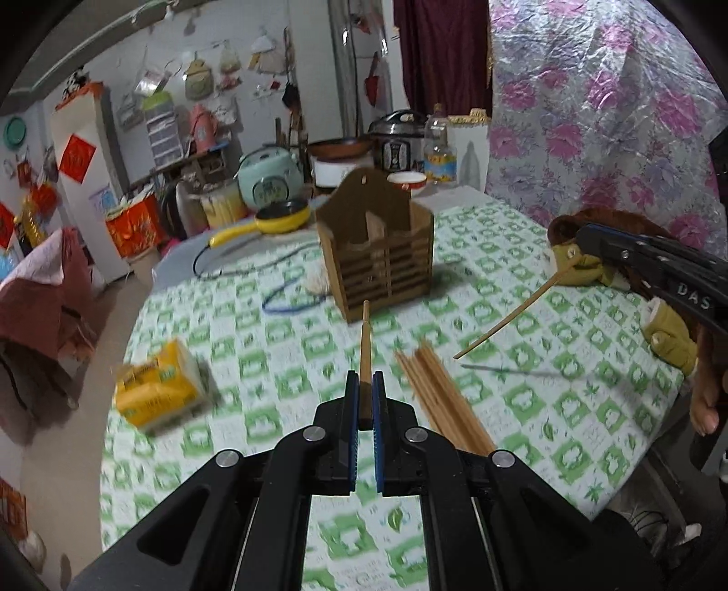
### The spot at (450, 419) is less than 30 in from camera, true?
Yes.

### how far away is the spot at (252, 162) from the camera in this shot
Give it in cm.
78.8 cm.

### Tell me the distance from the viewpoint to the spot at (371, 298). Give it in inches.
15.3 in.

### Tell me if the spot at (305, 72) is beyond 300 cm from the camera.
No.

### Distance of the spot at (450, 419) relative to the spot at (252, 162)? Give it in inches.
36.6 in.

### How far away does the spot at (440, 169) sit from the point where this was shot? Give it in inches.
31.3 in.

